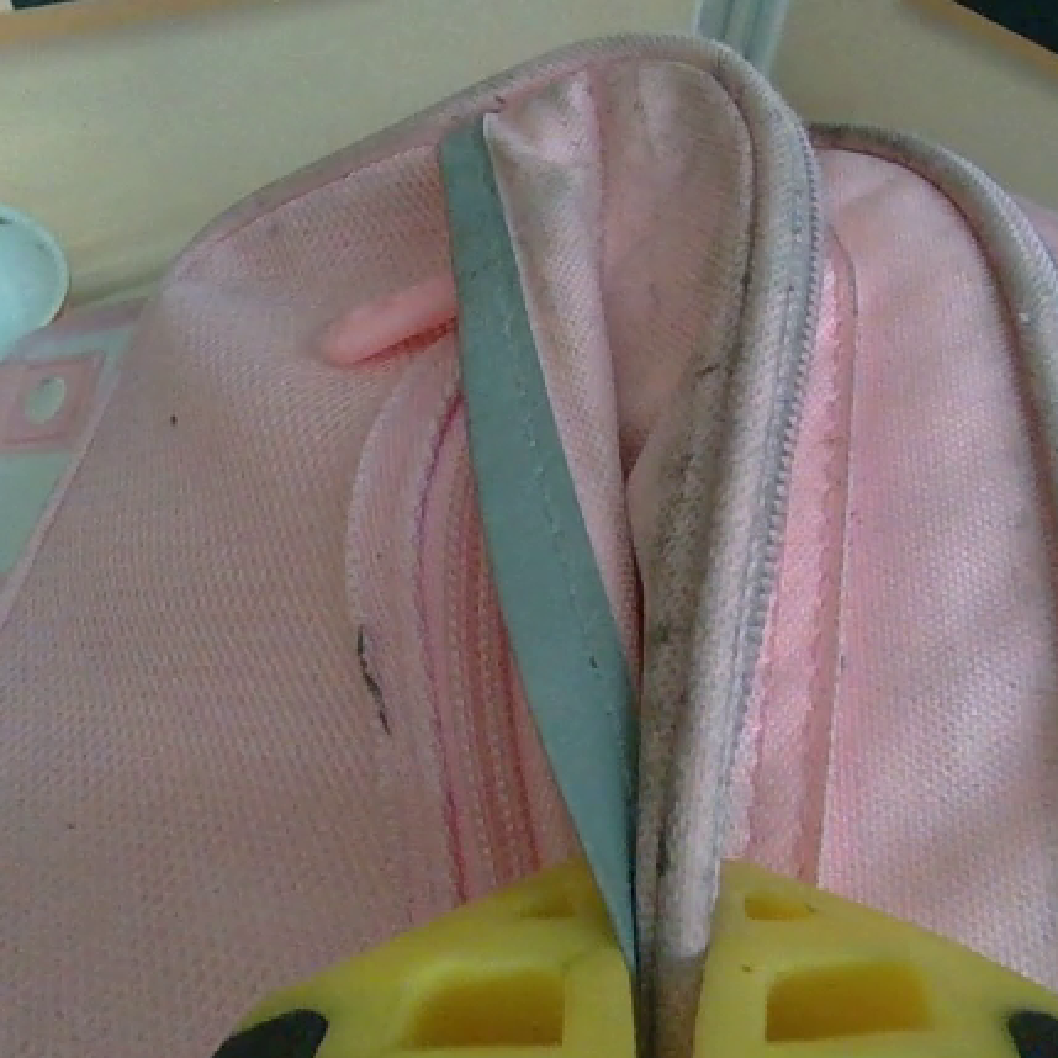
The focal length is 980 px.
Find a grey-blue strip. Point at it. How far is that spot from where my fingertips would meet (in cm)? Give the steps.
Where the fingertips would meet: pixel (636, 908), depth ≈ 9.4 cm
Grey-blue strip: pixel (558, 615), depth ≈ 9.3 cm
Ahead = object depth − fingertip depth = 9.3 − 9.4 = -0.1 cm
Right of the fingertips ≈ -0.7 cm
Down from the fingertips ≈ -2.8 cm
Distance = √(ahead² + right² + down²) = √((-0.1)² + (-0.7)² + (-2.8)²) = 2.9 cm
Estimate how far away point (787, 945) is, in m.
0.07
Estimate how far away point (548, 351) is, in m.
0.11
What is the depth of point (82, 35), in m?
0.39
